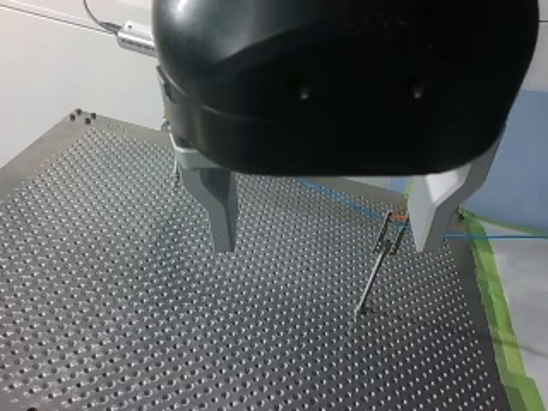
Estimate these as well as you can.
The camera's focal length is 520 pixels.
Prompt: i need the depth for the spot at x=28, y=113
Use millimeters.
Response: Somewhere near 1561 mm.

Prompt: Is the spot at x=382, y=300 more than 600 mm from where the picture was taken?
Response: yes

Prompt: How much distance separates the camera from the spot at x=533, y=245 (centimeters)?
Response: That's 101.8 cm.

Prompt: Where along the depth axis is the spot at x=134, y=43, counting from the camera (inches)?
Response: Looks like 27.5 in.

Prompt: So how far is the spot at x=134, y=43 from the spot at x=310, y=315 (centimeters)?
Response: ~43.3 cm

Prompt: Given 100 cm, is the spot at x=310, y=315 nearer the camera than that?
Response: yes

